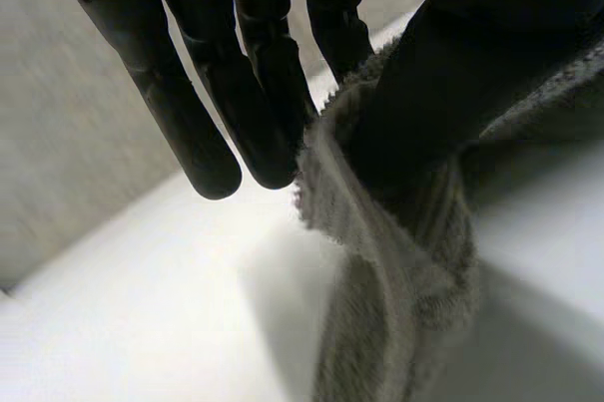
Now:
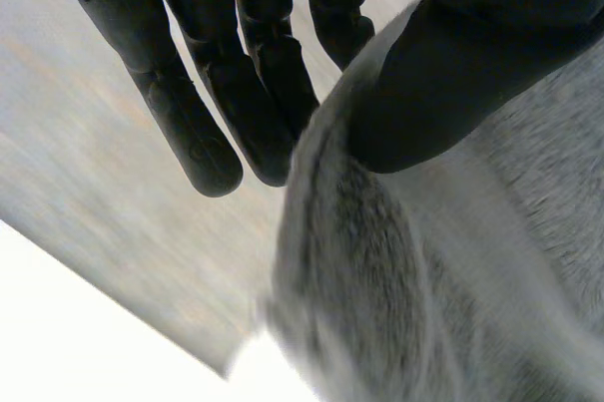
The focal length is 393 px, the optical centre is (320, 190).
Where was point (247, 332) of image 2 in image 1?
[55, 254]
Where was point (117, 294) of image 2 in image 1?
out of view
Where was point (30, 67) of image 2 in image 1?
out of view
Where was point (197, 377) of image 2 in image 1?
out of view
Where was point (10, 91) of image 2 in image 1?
out of view
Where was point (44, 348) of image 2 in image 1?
out of view
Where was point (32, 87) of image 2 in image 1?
out of view
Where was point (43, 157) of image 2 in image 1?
out of view
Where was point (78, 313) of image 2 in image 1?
out of view
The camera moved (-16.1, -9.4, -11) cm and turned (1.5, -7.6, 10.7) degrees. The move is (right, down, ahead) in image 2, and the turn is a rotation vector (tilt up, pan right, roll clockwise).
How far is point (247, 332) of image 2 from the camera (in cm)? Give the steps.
In image 1: (55, 254)
Lens distortion: small
With the camera's turn undone = (55, 254) rotated by (-1.5, 7.6, -10.7) degrees = (139, 300)
Parallax in x = 139 − 247 = -108 px
Pixels from centre = 139 − 320 = -181 px
Depth = (focal length × move right − pixels from centre × move ahead) ÷ parallax = (393 × (-16.1) − (-181) × (-11)) ÷ (-108) = (-6327.3 − 1991) ÷ (-108) = -8318.3 ÷ (-108) = 77.0 cm
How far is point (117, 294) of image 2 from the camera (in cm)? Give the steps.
In image 1: out of view, so can't triangulate
Depth ≈ 68.8 cm
